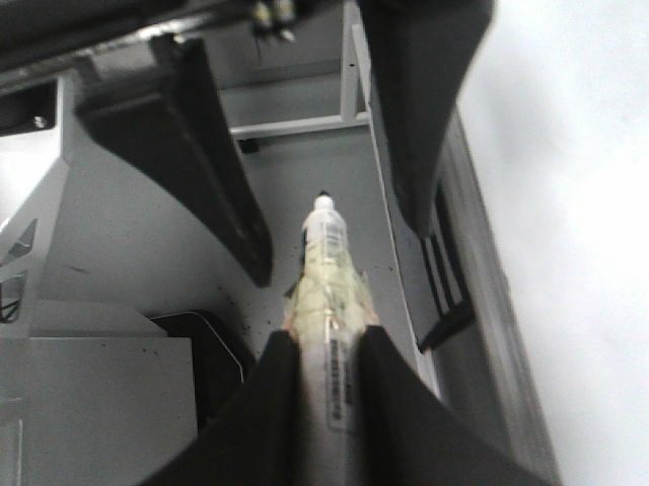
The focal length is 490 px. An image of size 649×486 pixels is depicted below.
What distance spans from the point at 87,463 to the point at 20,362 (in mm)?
145

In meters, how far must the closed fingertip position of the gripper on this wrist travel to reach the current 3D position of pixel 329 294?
0.017

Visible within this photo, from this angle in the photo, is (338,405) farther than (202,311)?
No

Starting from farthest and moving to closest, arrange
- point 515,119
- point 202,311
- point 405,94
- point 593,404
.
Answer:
1. point 202,311
2. point 515,119
3. point 593,404
4. point 405,94

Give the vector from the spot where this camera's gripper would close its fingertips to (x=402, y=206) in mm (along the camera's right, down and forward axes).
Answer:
(21, -40, 28)

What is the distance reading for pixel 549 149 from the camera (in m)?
0.244

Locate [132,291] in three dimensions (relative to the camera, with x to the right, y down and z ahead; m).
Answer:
(-0.454, 0.136, 1.155)

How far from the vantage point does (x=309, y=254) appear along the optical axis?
140mm

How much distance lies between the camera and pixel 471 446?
0.228 ft

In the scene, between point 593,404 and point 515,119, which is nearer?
point 593,404

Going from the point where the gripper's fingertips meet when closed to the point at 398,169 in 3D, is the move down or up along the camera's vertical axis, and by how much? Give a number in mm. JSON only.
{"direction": "up", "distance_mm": 49}

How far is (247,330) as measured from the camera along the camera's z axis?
3.660ft

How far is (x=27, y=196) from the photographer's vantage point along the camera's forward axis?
16.67 inches

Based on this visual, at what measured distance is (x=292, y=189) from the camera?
4.068 ft

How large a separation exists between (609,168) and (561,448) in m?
0.126

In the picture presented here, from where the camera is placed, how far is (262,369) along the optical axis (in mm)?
94

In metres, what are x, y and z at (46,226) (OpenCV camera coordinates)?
(-0.263, -0.006, 0.466)

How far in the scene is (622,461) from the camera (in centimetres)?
20.4

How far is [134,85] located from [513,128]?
0.212 meters

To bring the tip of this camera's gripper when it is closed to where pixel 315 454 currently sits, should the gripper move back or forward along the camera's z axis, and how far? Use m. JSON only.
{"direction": "back", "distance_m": 0.034}

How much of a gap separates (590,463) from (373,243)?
95.3cm

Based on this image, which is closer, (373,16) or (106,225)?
(373,16)

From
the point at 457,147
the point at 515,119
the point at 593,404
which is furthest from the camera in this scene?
the point at 457,147

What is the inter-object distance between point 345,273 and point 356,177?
1111mm

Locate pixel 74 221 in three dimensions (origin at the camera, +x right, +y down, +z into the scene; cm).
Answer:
(-61.9, -2.8, 122.0)

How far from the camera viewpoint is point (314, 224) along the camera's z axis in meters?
0.154

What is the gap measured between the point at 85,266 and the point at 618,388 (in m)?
1.191
